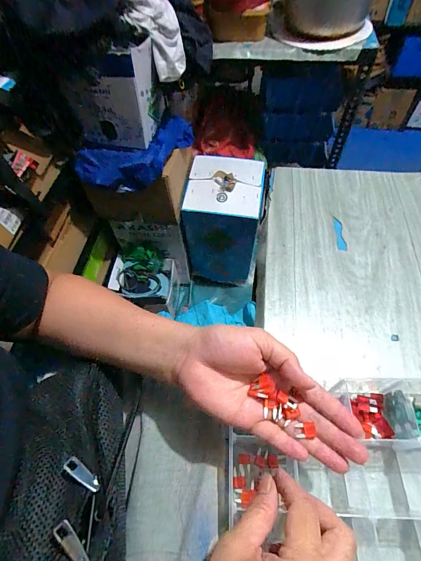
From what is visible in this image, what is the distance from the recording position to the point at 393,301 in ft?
1.33

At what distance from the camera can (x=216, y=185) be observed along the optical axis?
1.00 metres

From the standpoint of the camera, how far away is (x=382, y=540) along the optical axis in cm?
27.6

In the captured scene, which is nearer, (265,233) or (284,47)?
(265,233)

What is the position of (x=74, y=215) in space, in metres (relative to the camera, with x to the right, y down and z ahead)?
(-0.435, -0.209, 1.003)

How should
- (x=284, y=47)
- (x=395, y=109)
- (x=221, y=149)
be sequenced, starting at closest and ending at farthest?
1. (x=284, y=47)
2. (x=221, y=149)
3. (x=395, y=109)

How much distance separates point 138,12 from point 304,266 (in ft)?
2.05

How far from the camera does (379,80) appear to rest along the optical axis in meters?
1.75

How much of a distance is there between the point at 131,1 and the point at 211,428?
783 millimetres

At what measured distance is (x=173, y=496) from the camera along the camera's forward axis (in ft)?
0.95

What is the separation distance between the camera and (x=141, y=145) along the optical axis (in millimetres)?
831

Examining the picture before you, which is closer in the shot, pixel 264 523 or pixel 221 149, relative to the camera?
pixel 264 523

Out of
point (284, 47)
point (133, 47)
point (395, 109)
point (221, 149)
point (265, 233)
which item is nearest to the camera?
point (265, 233)

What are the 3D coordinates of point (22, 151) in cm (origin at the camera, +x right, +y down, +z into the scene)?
(-40.8, -27.9, 67.8)

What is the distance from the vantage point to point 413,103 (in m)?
1.85

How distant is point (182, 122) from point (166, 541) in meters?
0.99

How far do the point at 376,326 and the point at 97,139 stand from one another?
78.4 cm

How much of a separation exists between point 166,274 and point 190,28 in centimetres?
76.6

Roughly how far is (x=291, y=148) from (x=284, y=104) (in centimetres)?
16.4

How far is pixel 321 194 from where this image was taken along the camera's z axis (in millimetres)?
517

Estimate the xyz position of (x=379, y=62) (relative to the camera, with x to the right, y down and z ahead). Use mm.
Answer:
(890, -1148, 1650)

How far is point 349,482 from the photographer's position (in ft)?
0.99

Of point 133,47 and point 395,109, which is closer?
point 133,47
